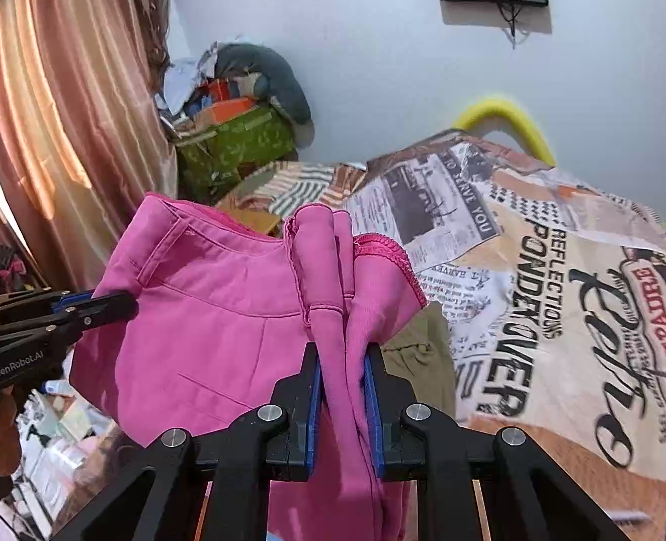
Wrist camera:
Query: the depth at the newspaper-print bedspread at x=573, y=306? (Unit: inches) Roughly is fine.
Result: 12in
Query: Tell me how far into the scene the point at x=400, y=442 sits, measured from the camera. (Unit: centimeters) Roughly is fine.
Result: 7cm
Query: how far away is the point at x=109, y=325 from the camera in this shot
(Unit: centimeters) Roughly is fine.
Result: 18cm
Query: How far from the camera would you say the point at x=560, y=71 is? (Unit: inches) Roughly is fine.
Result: 29in
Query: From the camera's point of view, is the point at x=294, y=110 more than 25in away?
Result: yes
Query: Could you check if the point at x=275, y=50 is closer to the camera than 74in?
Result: yes
